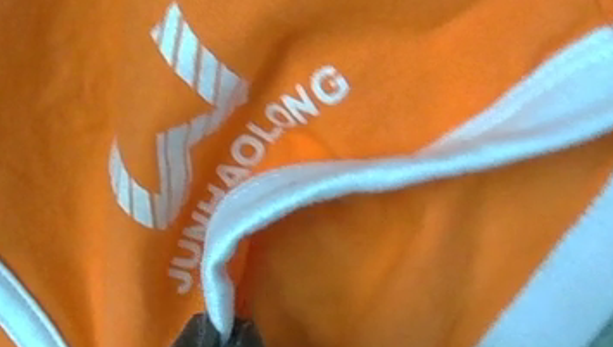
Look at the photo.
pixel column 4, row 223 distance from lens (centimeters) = 14.9
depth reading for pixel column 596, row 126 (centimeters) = 12.4
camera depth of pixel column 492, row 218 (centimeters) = 13.7
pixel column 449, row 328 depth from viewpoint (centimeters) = 14.2
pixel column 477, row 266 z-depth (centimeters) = 13.9
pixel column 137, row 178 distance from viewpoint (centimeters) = 13.7
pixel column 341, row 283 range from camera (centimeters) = 14.5
